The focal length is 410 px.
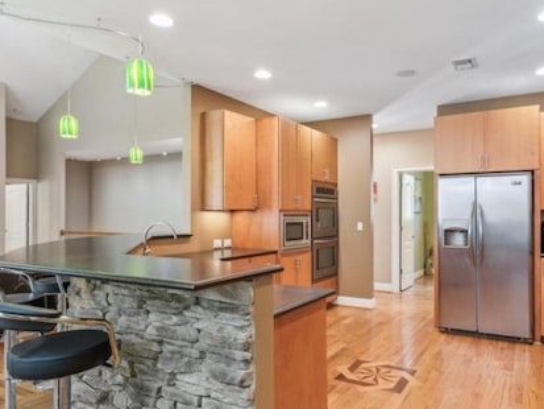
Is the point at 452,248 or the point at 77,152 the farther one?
the point at 77,152

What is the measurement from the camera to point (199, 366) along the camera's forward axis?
1.63m

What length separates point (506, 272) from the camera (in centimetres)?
408

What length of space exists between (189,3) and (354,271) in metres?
4.22

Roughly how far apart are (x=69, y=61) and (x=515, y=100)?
7209 mm

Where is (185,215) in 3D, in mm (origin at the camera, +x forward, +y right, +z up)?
(4621, -956, -132)

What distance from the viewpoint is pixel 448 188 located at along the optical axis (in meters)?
4.43

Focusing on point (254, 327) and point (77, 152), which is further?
point (77, 152)

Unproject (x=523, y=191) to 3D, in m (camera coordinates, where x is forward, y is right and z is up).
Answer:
(4.04, 2.57, 0.13)

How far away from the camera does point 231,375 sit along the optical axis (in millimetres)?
1536

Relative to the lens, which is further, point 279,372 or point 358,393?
point 358,393

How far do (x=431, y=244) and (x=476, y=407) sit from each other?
6.49 m

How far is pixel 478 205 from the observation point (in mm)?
4230

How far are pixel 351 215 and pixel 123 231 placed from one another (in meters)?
5.61

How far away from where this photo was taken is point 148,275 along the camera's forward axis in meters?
1.45

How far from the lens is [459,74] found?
13.6 feet

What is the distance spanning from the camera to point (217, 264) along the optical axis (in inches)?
68.2

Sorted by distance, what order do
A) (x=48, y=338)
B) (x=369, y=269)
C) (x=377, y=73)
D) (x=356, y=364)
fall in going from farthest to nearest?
(x=369, y=269) > (x=377, y=73) > (x=356, y=364) > (x=48, y=338)

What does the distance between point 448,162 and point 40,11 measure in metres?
3.98

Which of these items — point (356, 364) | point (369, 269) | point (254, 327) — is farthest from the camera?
point (369, 269)

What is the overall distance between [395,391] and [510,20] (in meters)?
2.90

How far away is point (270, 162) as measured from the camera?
498 centimetres

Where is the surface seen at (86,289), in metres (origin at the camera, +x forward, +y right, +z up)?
(2.13, -0.94, -0.44)
